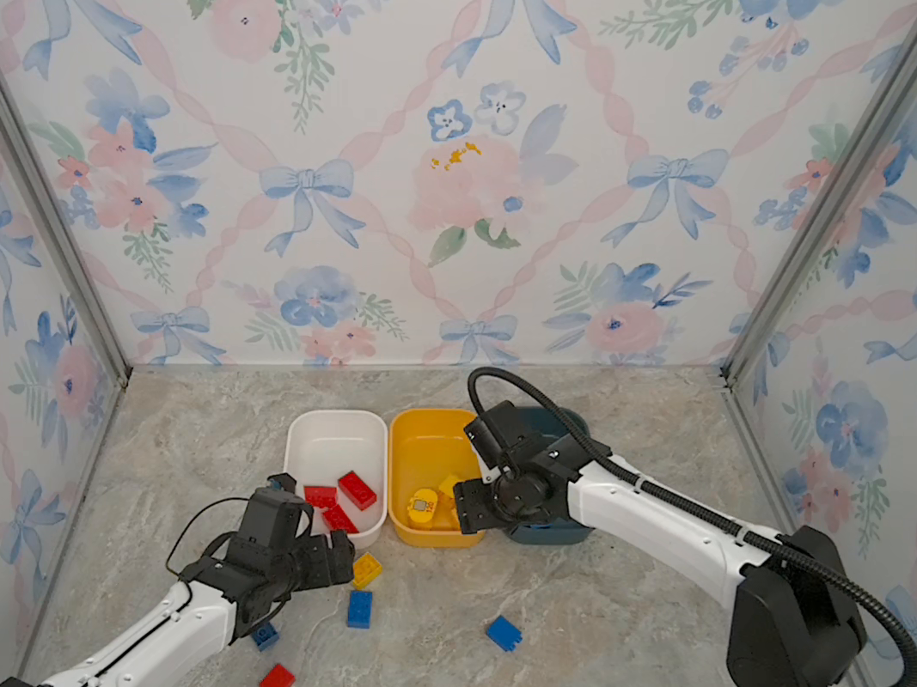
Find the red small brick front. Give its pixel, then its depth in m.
(279, 679), 0.879 m
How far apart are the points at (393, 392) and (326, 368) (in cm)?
15.0
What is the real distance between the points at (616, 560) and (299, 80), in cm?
83.2
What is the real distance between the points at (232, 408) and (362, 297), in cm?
31.0
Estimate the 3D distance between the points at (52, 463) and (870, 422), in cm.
126.3
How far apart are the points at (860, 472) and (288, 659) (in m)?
0.866
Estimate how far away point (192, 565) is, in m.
0.642
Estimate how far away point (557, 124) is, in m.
0.918
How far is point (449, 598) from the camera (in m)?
0.945
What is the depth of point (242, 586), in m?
0.624
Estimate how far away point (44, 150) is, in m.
0.931
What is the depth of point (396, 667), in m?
0.875
